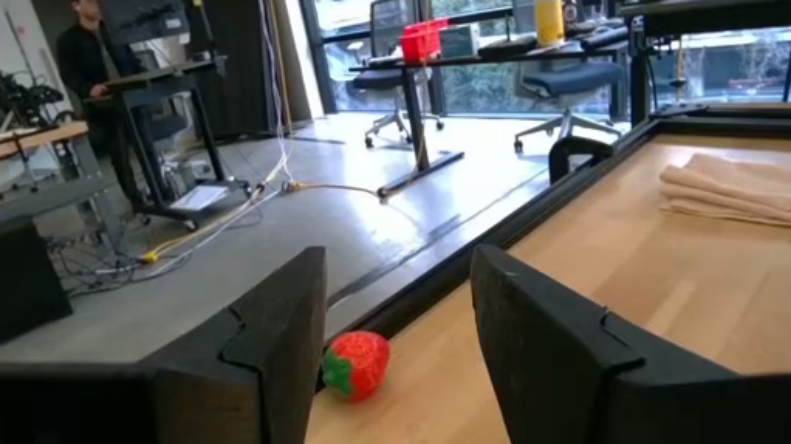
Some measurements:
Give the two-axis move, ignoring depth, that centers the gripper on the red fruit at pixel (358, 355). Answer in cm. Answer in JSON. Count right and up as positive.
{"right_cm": -1.0, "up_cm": -16.4}
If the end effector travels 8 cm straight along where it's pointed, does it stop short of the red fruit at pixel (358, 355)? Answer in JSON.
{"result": true}
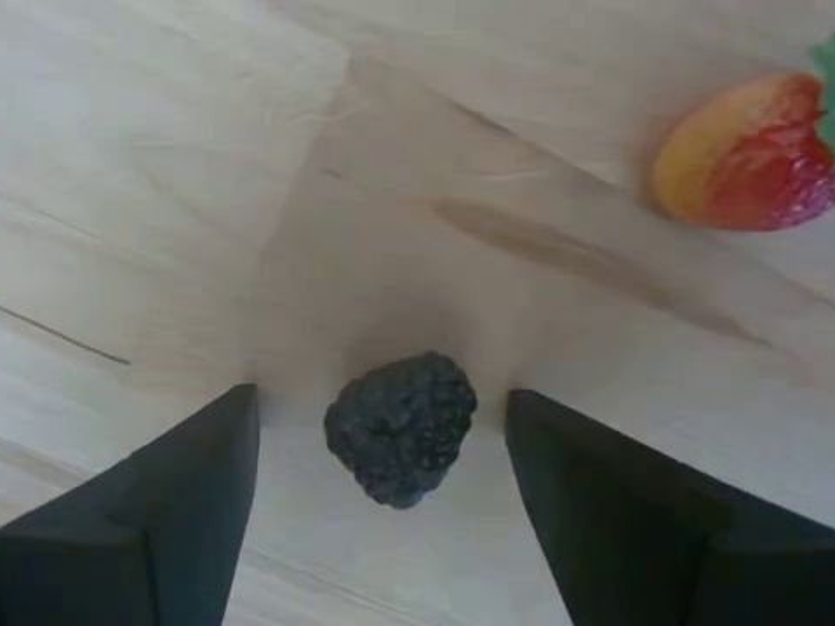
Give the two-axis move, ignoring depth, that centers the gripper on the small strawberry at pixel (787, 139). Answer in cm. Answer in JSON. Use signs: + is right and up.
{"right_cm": 5.1, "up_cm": 5.1}
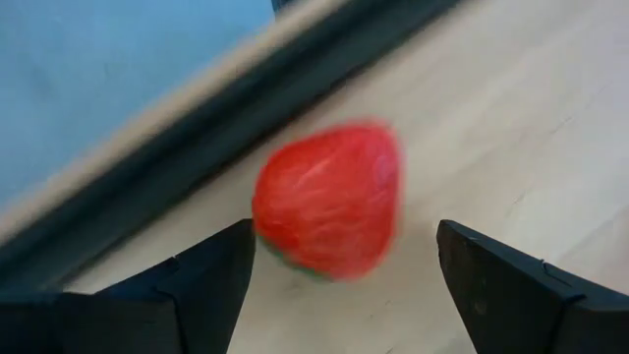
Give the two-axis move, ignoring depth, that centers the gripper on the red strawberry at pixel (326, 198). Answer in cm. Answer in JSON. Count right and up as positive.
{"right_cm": -0.7, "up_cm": 1.7}
